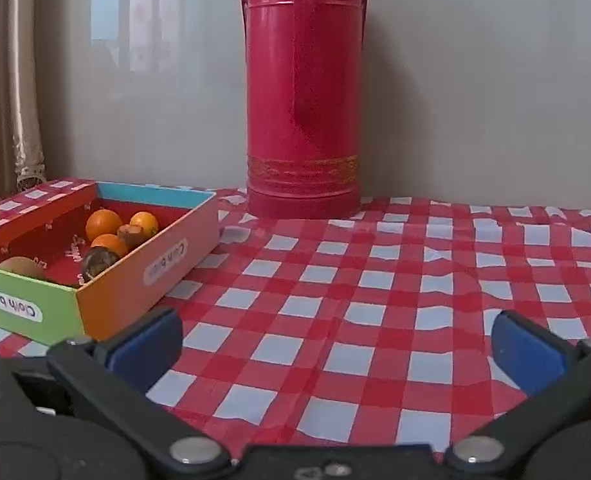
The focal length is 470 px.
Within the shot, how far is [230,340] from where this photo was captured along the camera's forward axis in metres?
0.35

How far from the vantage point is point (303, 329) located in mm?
365

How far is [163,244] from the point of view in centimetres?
40.0

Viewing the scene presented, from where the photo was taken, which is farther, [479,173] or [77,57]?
[77,57]

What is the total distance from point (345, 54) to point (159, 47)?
1.170ft

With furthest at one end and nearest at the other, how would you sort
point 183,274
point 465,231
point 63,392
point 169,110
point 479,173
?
point 169,110, point 479,173, point 465,231, point 183,274, point 63,392

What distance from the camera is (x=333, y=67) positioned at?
1.703ft

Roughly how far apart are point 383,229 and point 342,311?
181 mm

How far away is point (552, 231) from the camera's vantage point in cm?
48.4

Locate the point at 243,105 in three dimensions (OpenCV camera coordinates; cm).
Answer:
(-8.2, -20.5, 71.1)

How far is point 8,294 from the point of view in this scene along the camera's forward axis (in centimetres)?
31.7

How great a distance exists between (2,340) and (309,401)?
0.809ft

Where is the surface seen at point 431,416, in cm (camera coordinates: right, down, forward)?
(7.9, 10.7, 26.4)

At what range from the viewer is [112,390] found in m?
0.07

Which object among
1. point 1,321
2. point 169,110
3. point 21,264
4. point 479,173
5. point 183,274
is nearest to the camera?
point 1,321

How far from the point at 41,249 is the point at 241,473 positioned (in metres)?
0.48

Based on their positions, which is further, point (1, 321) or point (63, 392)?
point (1, 321)

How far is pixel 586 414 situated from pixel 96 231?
49.4 centimetres

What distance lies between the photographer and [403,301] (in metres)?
0.40

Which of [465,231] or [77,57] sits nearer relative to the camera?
[465,231]

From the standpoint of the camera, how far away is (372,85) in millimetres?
648

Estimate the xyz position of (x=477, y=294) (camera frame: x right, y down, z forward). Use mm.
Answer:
(157, 49, 395)

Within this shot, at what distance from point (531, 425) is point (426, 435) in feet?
0.69
